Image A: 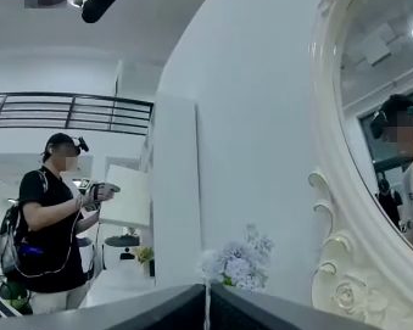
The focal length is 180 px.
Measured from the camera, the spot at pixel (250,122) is 2.0 feet away.
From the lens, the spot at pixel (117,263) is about 5.7 feet away.
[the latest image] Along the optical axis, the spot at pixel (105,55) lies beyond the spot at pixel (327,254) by 12.0 feet.
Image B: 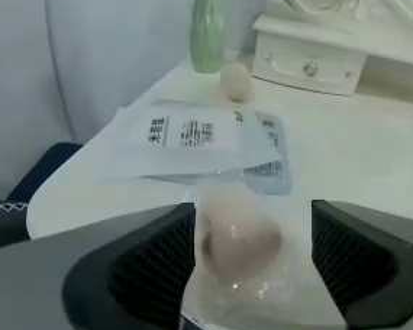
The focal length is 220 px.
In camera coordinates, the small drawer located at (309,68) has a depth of 0.9 feet.
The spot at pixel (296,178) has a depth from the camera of 0.6 feet.
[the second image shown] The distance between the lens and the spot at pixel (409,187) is 0.5 feet.
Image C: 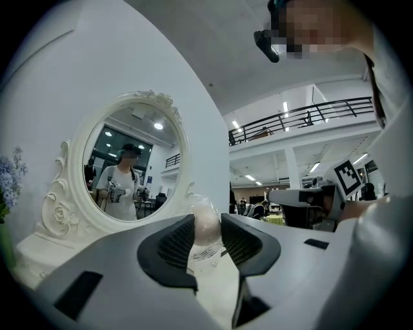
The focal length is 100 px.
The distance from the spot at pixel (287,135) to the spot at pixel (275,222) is 8.3 feet.
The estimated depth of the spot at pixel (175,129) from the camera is 1.8 feet.
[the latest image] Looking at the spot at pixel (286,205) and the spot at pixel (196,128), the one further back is the spot at pixel (196,128).
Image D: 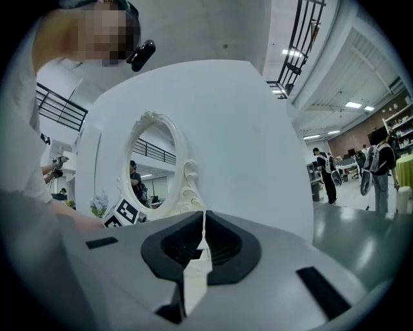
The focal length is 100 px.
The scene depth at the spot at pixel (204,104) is 1.8 feet.
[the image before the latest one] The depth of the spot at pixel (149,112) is 1.5 feet.
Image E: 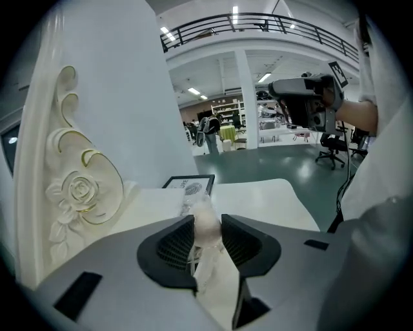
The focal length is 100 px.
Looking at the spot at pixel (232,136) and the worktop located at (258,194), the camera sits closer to the worktop located at (258,194).
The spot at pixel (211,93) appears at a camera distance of 11.6 feet.
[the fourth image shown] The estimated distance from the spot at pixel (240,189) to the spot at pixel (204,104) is 1.8 feet.
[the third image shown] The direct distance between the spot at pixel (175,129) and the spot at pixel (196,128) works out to 0.7 feet.
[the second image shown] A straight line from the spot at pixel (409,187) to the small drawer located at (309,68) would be 0.7 feet long.
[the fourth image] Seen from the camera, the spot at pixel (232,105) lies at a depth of 1.7 feet.
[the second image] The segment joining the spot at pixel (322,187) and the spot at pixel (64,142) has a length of 2.8 feet.
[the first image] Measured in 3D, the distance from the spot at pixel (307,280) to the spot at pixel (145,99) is 14.8 feet.
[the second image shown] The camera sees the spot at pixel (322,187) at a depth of 0.6 feet.
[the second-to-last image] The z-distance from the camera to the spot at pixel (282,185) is 1.3 feet.
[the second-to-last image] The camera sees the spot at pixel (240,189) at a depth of 1.5 feet.
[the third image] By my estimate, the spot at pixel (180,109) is 2.0 feet from the camera.
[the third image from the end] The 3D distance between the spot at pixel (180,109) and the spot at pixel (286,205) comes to 2.4 feet.
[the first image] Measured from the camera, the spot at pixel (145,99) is 13.5 feet away.
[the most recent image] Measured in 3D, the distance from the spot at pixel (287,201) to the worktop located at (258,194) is 0.3 feet.
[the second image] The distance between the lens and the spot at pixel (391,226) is 0.2 feet.
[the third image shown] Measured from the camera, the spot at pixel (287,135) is 6.6 feet away.
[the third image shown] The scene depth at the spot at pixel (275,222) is 7.6 feet.
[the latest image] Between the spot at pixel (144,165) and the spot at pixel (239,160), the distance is 6.0 feet.
